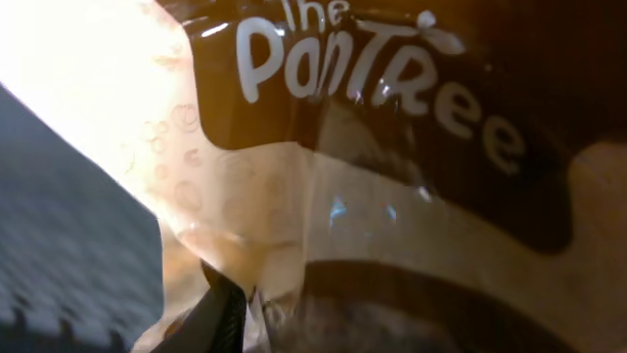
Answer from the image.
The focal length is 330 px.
Prompt: depth of the surface at (130, 333)
A rough figure will do.
Response: 8 inches

Prompt: Is the surface at (35, 315) out past 4 inches from the camera? True or false?
Response: True

Prompt: how far between the surface at (69, 314) and the surface at (35, 315)
A rough figure will do.
Response: 1 inch

Prompt: Check whether the distance from the camera to the surface at (85, 257) is below 4 inches. True or false?
Response: False

